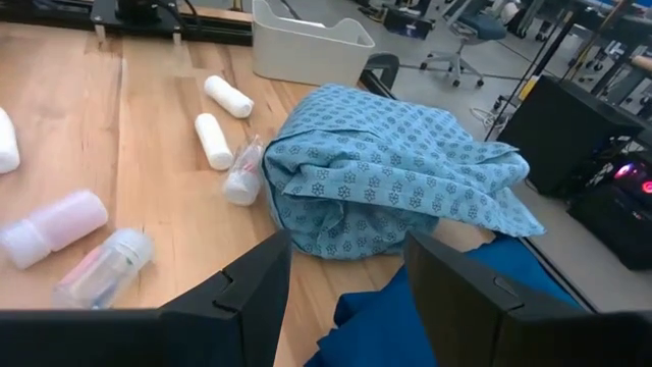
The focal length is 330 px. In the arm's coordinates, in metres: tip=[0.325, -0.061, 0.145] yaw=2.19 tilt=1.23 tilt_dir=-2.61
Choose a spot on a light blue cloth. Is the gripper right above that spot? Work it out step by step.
Light blue cloth: at (387, 174)
Going straight down, the gripper lands: below the picture
Offset right in the picture ≈ 0.051 m
Offset up in the picture ≈ 0.120 m
Picture right, in the arm's axes = (cos(yaw), sin(yaw)) = (cos(2.19), sin(2.19)) = (-0.580, 0.814)
Picture up, in the arm's axes = (-sin(yaw), cos(yaw)) = (-0.814, -0.580)
Move = offset right × picture right + offset up × picture up = 0.051 × (-0.580, 0.814) + 0.120 × (-0.814, -0.580) = (-0.127, -0.028) m
Target = tip + move = (0.325, -0.061) + (-0.127, -0.028) = (0.198, -0.089) m
Distance to move = √((-0.127)² + (-0.028)²) = 0.130 m
Lined up (within 0.02 m)? 0.130 ≥ 0.02, so no
